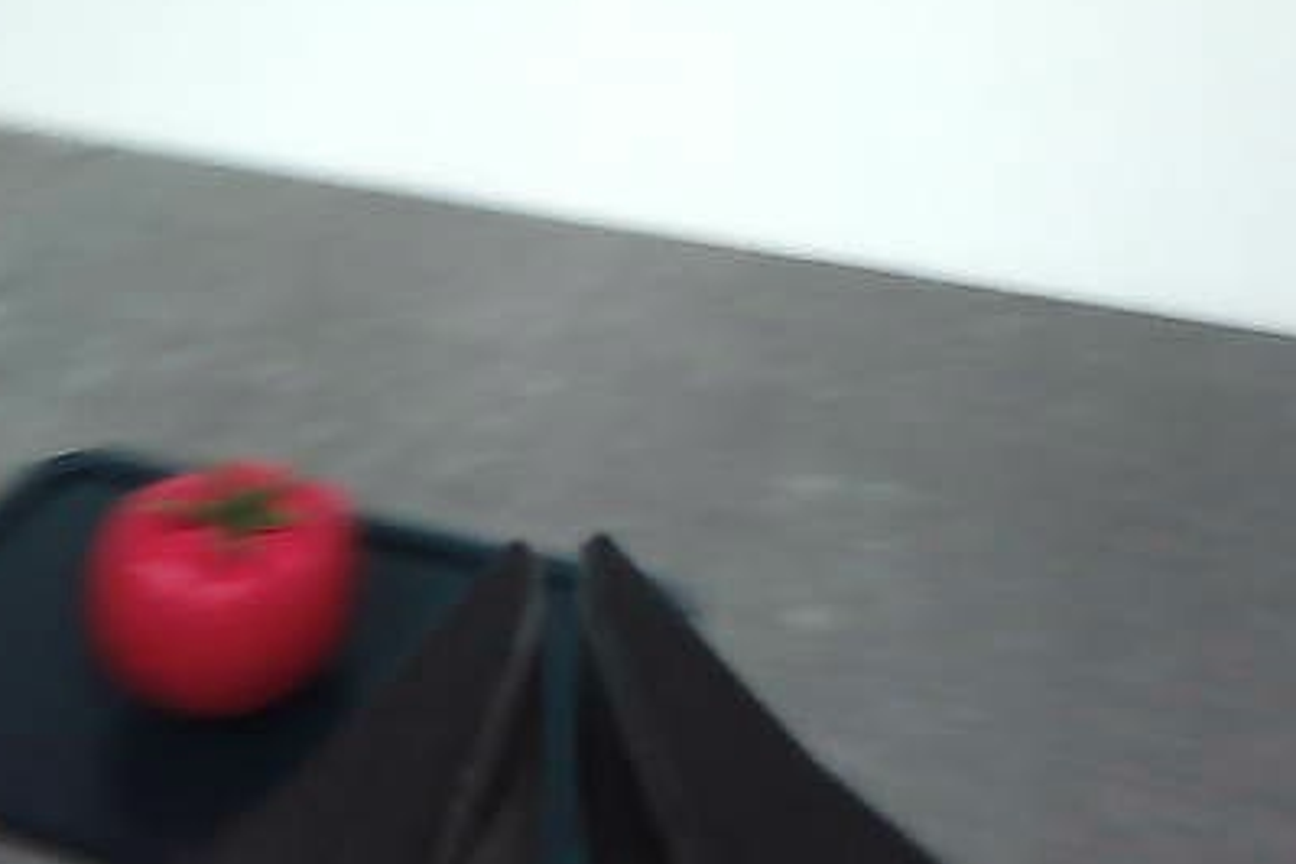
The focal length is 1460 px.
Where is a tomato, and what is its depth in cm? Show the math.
Position in the image: (219, 566)
Edges: (86, 587), (352, 587)
Apparent size = 352 - 86 = 266 px
True size ≈ 8.1 cm
Distance = focal length × true size / apparent size = 1460 × 8.1 / 266 = 44.5 cm
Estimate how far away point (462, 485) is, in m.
0.578
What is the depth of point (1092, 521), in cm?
56.7
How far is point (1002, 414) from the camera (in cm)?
63.0
